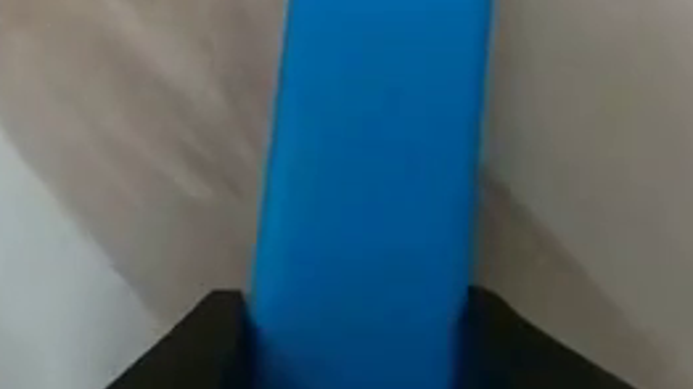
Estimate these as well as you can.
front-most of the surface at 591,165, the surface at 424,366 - the surface at 424,366
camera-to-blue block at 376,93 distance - 9 centimetres
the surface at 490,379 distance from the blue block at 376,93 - 3 centimetres
